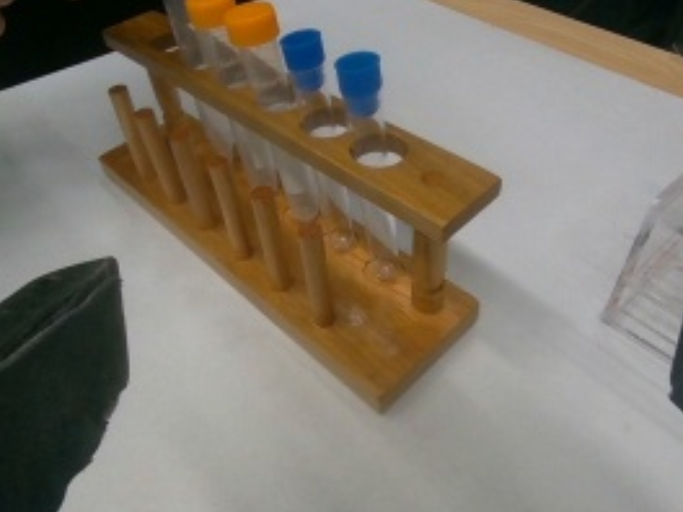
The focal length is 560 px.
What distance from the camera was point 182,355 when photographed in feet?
0.858

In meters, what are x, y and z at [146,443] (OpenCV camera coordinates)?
(-0.080, 0.077, 0.232)

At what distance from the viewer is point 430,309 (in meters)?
0.249

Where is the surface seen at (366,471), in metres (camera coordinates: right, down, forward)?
(0.010, 0.084, 0.220)

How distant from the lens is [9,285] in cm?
29.9

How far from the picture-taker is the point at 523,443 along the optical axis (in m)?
0.224

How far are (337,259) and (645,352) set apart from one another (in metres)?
0.146

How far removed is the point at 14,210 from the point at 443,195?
0.277 m

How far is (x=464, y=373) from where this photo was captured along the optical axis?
0.811 ft

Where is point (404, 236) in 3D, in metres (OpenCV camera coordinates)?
(0.029, -0.009, 0.258)

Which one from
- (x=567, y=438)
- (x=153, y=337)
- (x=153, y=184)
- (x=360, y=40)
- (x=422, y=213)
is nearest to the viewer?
(x=422, y=213)

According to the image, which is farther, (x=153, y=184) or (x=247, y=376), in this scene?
(x=153, y=184)

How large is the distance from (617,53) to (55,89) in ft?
1.535

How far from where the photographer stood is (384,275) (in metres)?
0.267

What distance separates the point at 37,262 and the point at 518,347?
10.15 inches

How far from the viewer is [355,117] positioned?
209 millimetres

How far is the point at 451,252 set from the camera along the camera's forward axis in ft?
0.979

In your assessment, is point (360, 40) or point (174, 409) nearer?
point (174, 409)

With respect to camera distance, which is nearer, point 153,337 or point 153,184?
point 153,337

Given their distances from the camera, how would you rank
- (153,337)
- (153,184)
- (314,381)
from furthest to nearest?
(153,184) > (153,337) > (314,381)

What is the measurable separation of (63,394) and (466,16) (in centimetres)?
50.1

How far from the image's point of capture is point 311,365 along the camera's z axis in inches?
10.01

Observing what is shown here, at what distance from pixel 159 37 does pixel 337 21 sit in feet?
0.771
